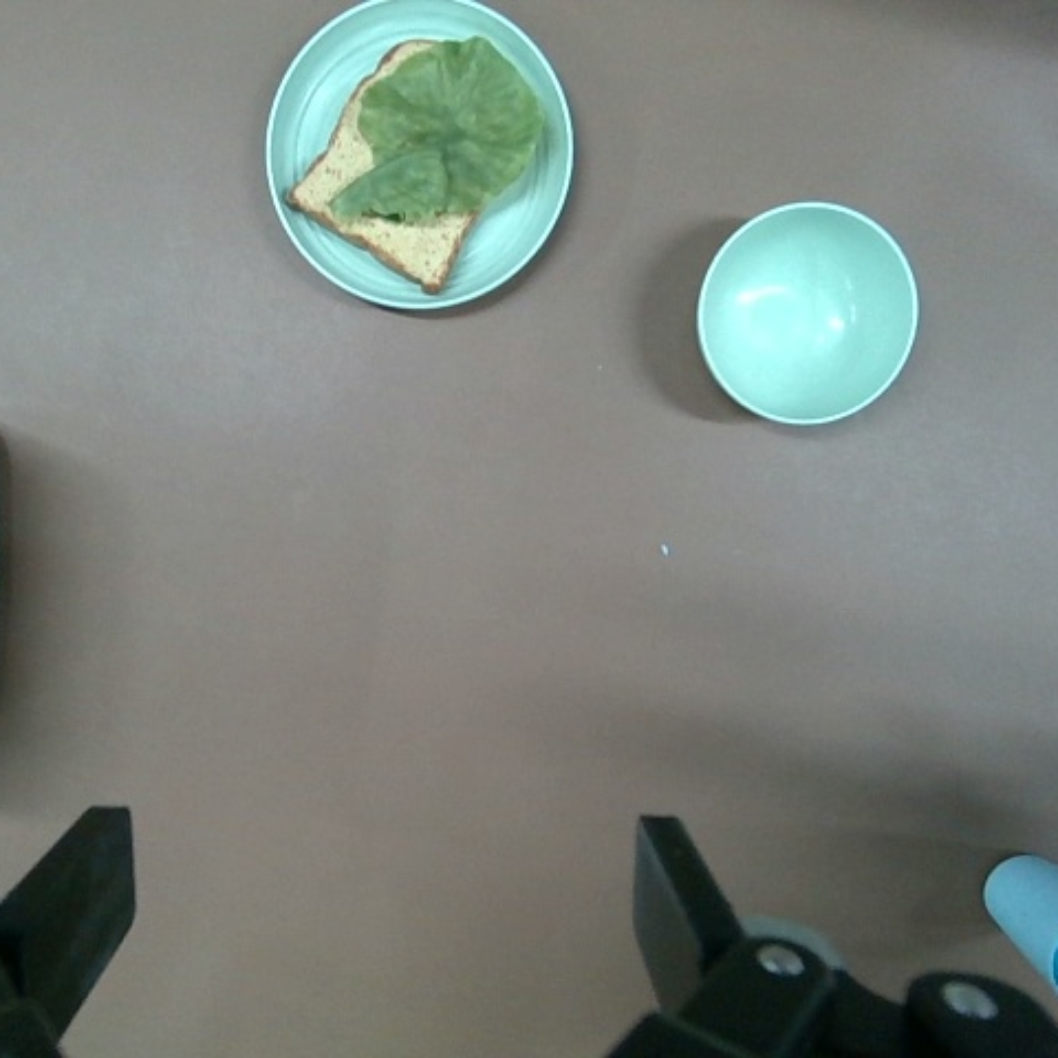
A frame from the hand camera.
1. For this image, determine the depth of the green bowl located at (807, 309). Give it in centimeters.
~56.3 centimeters
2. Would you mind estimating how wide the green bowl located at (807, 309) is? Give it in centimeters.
~13.2 centimeters
